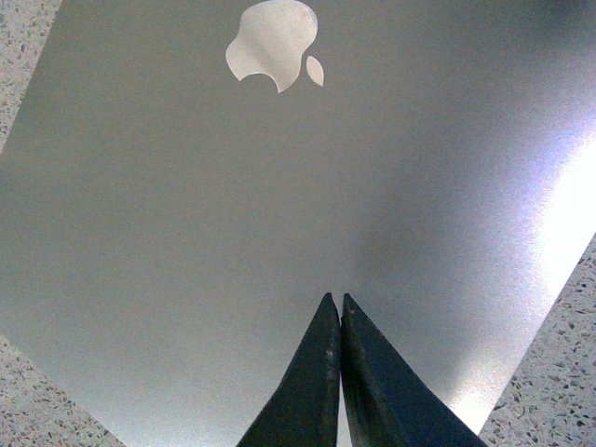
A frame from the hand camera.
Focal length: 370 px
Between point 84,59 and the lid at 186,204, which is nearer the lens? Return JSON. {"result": "lid at 186,204"}
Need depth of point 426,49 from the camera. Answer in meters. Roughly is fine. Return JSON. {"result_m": 0.10}
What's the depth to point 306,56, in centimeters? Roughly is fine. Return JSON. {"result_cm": 12}
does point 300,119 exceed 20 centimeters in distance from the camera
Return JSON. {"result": false}
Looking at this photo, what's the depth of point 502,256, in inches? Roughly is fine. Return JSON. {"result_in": 4}
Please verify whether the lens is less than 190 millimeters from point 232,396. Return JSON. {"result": true}
